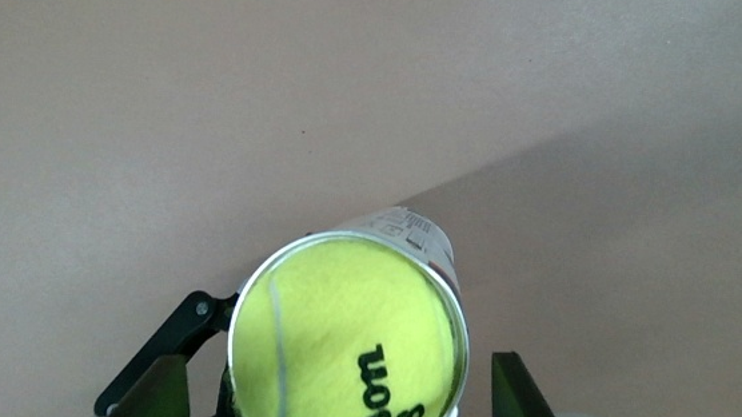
Looking at the gripper, is the can seen at (429, 258) off to its left or its right?
Right.
Is the gap between the fingertips and the tennis ball seen at (342, 346) smaller than 4 cm?
Yep.
How far ahead of the fingertips, in the direction they point, is the can seen at (429, 258)?
Approximately 0.5 cm.
